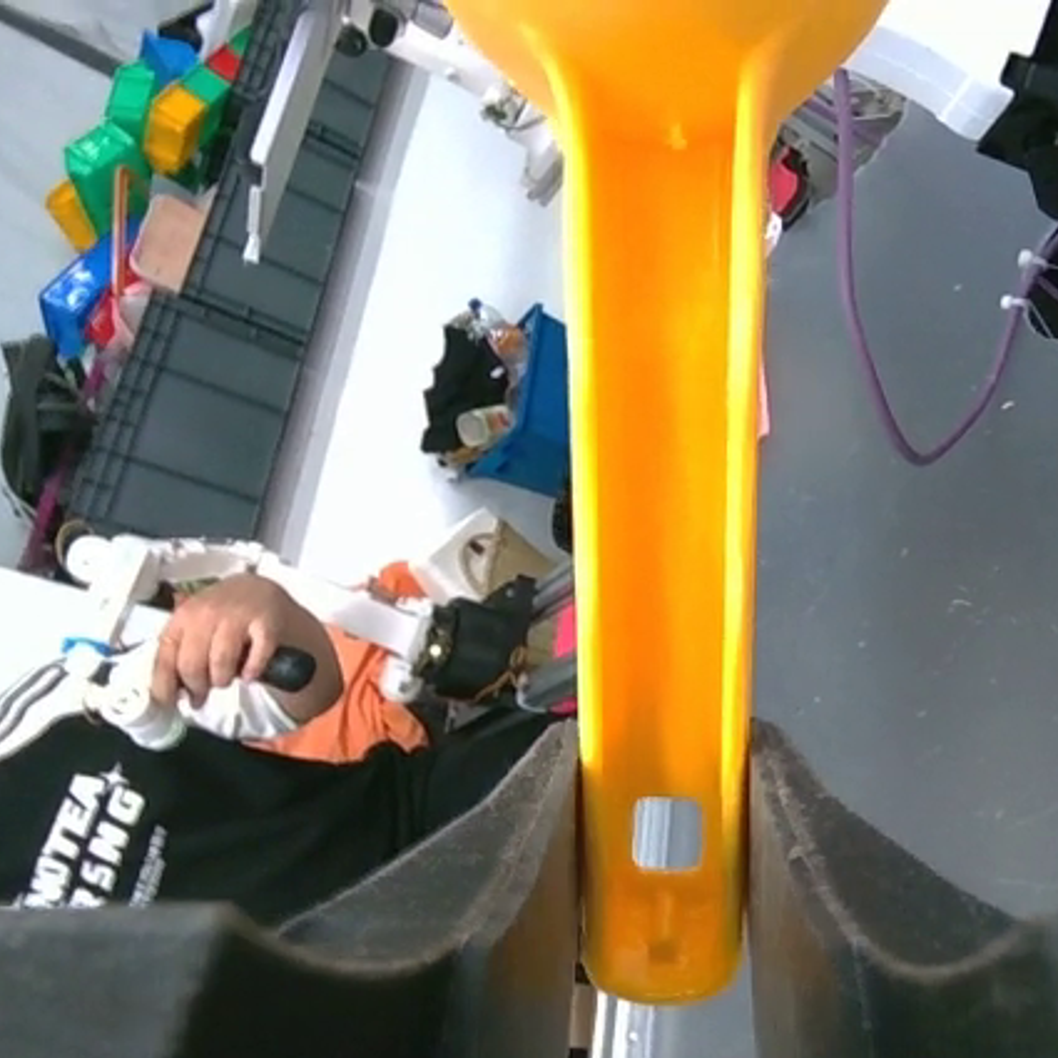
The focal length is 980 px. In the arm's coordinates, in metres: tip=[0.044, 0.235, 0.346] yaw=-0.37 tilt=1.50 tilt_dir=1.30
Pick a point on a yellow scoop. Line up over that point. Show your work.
Yellow scoop: at (663, 98)
Where the gripper would land: right of the picture
Offset right in the picture ≈ 0.065 m (measured parallel to the ground, though from here the point appears left of the landing spot)
Offset up in the picture ≈ 0.035 m
Picture right, in the arm's axes = (cos(yaw), sin(yaw)) = (cos(-0.37), sin(-0.37)) = (0.932, -0.362)
Picture up, in the arm's axes = (-sin(yaw), cos(yaw)) = (0.362, 0.932)
Move = offset right · picture right + offset up · picture up = 0.065 · (0.932, -0.362) + 0.035 · (0.362, 0.932) = (0.073, 0.009) m
Target = tip + move = (0.044, 0.235) + (0.073, 0.009) = (0.117, 0.244) m
Length of the move = √(0.073² + 0.009²) = 0.074 m
Lined up before the move (within 0.02 m)? 0.074 ≥ 0.02, so no
